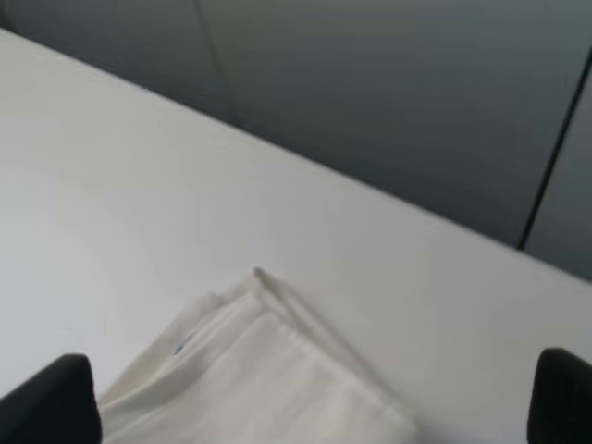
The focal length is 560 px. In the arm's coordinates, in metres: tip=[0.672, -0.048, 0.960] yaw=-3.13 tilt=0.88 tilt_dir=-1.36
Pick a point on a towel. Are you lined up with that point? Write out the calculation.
Towel: at (267, 379)
Where the gripper would land if lowered straight down: below the image
Gap right in the image ≈ -0.070 m
Gap up in the image ≈ 0.041 m
Image right, in the arm's axes = (cos(yaw), sin(yaw)) = (cos(-3.13), sin(-3.13)) = (-1.000, -0.012)
Image up, in the arm's axes = (-sin(yaw), cos(yaw)) = (0.012, -1.000)
Move = gap right × image right + gap up × image up = -0.070 × (-1.000, -0.012) + 0.041 × (0.012, -1.000) = (0.070, -0.040) m
New position = tip + move = (0.672, -0.048) + (0.070, -0.040) = (0.742, -0.088) m
Length of the move = √(0.070² + (-0.040)²) = 0.081 m
Lined up (within 0.02 m)? 0.081 ≥ 0.02, so no
